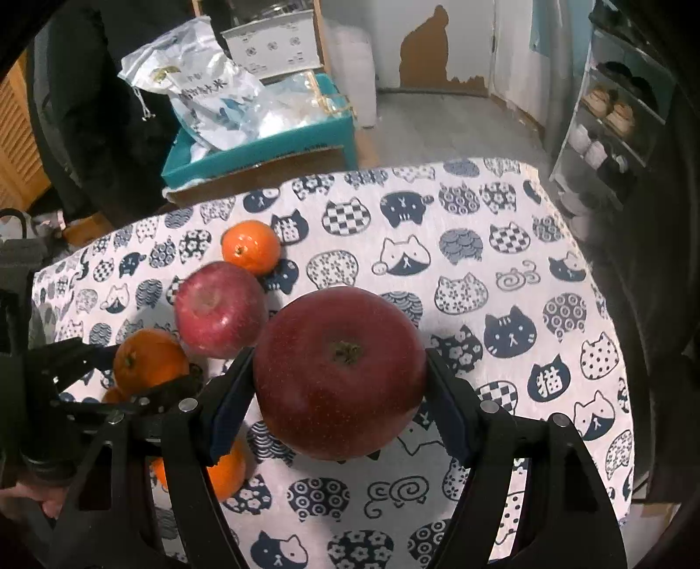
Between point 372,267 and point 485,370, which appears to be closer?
point 485,370

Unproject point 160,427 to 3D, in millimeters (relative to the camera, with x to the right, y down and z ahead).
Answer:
(-58, 47, 64)

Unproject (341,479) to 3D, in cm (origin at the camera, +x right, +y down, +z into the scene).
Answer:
(0.2, 12.7, 14.2)

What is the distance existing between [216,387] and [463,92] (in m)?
1.796

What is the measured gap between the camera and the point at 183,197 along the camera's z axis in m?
0.423

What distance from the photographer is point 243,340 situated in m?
0.157

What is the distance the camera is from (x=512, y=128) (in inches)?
38.47

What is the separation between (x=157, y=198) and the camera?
670 millimetres

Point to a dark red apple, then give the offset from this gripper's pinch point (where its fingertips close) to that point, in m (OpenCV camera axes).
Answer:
(341, 372), offset (0.000, -0.007, -0.044)

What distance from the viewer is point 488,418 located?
0.066m

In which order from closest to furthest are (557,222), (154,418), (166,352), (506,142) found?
(154,418) < (166,352) < (557,222) < (506,142)

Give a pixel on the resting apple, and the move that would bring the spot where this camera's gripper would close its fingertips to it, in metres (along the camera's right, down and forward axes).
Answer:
(218,310), offset (-0.075, -0.020, 0.024)

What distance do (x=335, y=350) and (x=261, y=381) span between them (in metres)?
0.031

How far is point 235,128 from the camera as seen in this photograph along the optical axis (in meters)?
0.421

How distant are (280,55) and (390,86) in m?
1.019

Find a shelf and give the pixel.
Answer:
[613,122]

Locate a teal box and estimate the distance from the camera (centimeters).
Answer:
[262,148], 38.5 centimeters

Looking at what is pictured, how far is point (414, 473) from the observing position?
0.137 m

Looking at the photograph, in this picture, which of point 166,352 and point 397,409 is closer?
point 397,409

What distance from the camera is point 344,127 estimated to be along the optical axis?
0.388 meters

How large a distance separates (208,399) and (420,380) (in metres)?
0.077
